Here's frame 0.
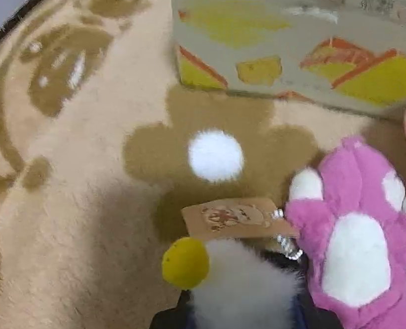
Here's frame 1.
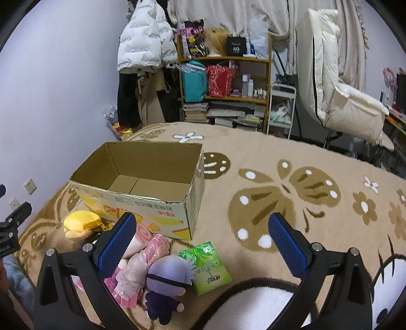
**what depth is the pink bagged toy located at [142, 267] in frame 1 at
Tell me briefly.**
About 17.7 cm.

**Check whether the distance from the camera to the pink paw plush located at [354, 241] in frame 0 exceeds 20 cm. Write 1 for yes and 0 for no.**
0

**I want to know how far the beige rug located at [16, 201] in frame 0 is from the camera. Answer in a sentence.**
The beige rug located at [16, 201] in frame 0 sits about 17.0 cm away.

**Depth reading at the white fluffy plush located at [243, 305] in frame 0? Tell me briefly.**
About 9.4 cm from the camera.

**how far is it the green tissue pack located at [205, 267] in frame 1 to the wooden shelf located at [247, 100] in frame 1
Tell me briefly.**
Estimated: 114.8 cm.

